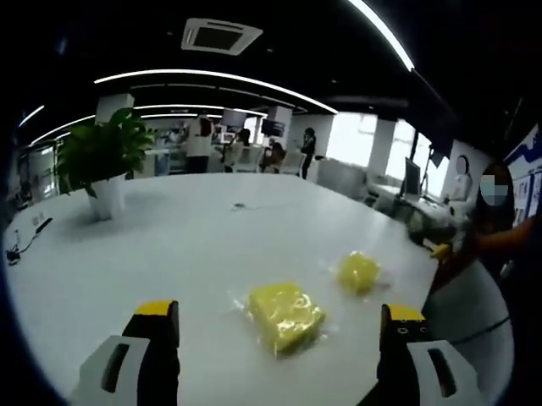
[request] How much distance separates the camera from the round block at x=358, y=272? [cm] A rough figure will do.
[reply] 30
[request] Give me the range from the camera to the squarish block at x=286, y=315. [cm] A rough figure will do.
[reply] 19
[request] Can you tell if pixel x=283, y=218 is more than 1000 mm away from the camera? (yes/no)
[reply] no
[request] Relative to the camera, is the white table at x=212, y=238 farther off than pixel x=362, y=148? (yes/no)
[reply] no
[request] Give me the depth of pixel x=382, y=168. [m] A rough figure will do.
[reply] 4.16
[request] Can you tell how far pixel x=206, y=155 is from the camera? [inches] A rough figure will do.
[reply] 96
